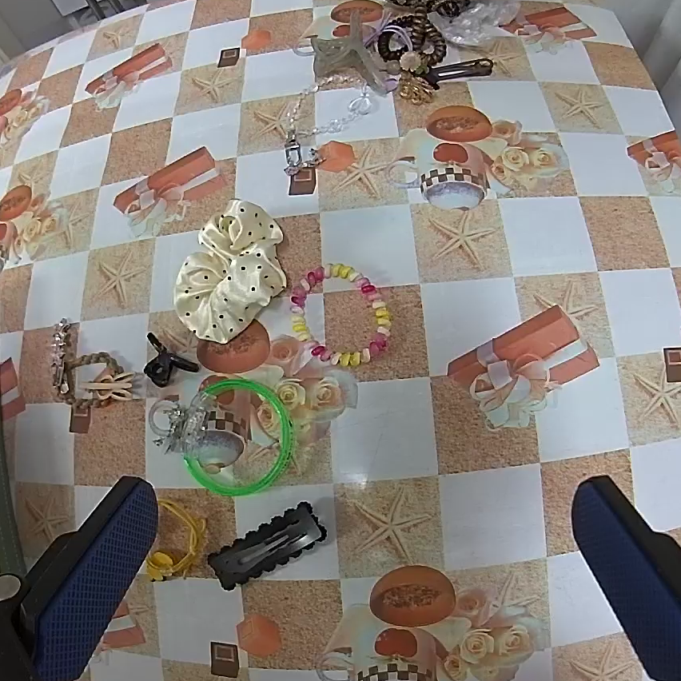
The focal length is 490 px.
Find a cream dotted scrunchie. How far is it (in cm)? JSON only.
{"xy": [226, 281], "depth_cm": 30.4}
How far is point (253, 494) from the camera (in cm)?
30.6
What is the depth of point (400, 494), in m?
0.300
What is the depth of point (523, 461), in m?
0.299
